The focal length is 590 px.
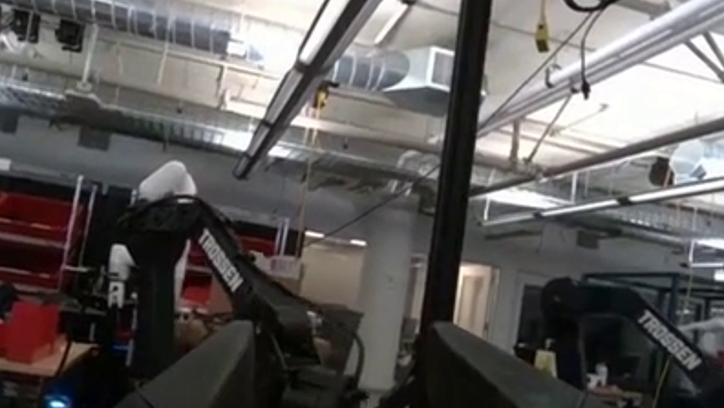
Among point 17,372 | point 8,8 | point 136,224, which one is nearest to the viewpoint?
point 136,224

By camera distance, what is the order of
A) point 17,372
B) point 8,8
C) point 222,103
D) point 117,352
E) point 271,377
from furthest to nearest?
point 222,103 → point 8,8 → point 117,352 → point 17,372 → point 271,377

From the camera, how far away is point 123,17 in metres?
3.575

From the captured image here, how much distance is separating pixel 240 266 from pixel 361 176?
15.527 ft

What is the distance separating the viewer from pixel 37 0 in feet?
11.449

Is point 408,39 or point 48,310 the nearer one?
point 48,310

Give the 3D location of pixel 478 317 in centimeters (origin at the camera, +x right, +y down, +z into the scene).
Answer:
(98.4, 98.1, 516.2)

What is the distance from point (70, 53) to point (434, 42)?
2.626 meters

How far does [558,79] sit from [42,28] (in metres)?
3.441

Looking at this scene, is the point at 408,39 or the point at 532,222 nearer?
the point at 408,39

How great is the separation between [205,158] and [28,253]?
82.55 inches

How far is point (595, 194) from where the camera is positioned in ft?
17.171

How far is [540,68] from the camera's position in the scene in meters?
3.782

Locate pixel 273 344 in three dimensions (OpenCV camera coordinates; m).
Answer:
(-0.096, 0.151, 0.622)

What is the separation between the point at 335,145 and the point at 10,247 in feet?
9.092

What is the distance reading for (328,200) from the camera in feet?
17.670

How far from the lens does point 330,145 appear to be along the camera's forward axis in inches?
204.81

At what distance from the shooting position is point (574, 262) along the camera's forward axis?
5580mm

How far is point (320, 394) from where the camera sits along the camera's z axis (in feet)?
1.960

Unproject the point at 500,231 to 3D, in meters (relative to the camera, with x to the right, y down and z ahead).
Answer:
(1.208, 0.254, 5.419)

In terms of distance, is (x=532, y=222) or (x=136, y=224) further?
(x=532, y=222)

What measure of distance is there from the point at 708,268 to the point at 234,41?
4407mm

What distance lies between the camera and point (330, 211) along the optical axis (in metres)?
5.365
